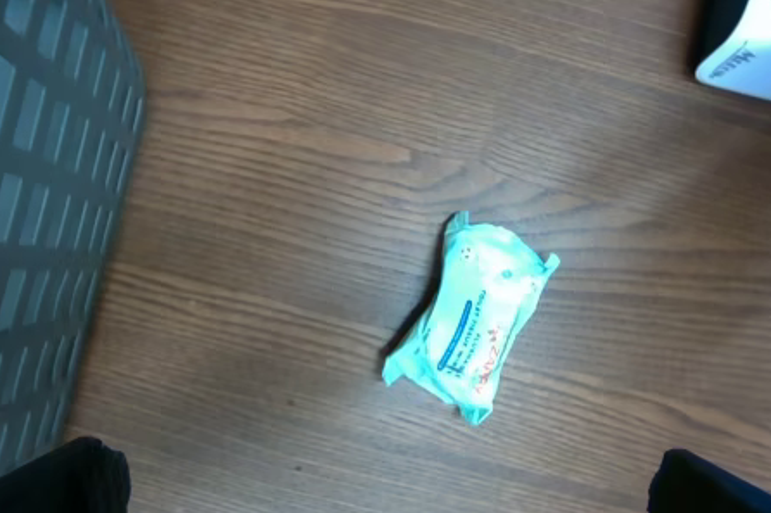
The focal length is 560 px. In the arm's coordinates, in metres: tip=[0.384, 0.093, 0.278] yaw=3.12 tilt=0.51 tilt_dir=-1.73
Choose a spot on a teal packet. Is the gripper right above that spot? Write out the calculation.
Teal packet: pixel (448, 356)
Going straight down, the gripper lands at: (349, 344)
Offset right in the picture ~ 0.062 m
Offset up in the picture ~ -0.006 m
Picture right, in the arm's axes = (cos(yaw), sin(yaw)) = (cos(3.12), sin(3.12)) = (-1.000, 0.022)
Picture up, in the arm's axes = (-sin(yaw), cos(yaw)) = (-0.022, -1.000)
Move = offset right * picture right + offset up * picture up = 0.062 * (-1.000, 0.022) + (-0.006) * (-0.022, -1.000) = (-0.062, 0.007) m
New position = tip + move = (0.384, 0.093) + (-0.062, 0.007) = (0.322, 0.100) m
Distance to move = sqrt((-0.062)**2 + 0.007**2) = 0.062 m
Lined up (within 0.02 m)? 0.062 >= 0.02, so no
